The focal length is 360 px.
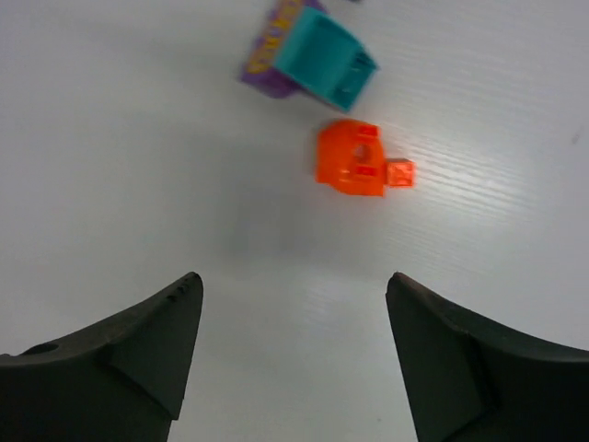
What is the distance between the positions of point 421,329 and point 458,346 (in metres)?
0.024

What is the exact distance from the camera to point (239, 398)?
29.8 centimetres

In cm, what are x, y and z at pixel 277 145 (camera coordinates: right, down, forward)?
(-1.4, -5.2, 24.2)

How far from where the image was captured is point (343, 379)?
0.926 feet

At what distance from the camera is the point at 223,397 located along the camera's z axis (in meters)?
0.300

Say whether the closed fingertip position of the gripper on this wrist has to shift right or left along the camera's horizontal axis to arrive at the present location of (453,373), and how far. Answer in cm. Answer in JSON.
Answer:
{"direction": "right", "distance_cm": 3.8}

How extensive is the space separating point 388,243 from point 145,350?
0.189 m

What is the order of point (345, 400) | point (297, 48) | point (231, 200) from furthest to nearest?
point (345, 400)
point (231, 200)
point (297, 48)

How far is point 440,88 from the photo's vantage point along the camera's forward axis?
22.1 cm

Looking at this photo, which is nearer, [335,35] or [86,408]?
[86,408]

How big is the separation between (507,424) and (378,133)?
173 mm

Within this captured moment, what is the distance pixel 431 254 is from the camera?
9.78 inches

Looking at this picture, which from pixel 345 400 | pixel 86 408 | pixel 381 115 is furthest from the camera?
pixel 345 400

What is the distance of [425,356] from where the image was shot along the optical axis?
0.102 m

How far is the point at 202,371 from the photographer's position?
296 millimetres

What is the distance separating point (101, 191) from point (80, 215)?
2.8cm

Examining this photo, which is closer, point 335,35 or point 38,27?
point 335,35

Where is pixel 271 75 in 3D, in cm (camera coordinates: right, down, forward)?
(-1.6, -8.2, 20.0)

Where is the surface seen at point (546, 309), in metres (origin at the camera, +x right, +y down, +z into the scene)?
(0.172, 0.060, 0.249)

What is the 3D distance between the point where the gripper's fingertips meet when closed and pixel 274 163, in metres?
0.116

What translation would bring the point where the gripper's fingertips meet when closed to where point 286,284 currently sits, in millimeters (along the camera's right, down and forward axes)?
(-7, 22, 118)

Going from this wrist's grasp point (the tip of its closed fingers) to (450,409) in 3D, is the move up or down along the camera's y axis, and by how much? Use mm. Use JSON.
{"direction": "down", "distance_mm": 22}

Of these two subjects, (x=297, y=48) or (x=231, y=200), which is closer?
(x=297, y=48)

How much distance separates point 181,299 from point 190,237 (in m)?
0.153

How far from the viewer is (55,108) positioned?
0.252 meters

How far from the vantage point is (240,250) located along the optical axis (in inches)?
10.39

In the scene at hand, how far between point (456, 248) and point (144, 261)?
22.8 centimetres
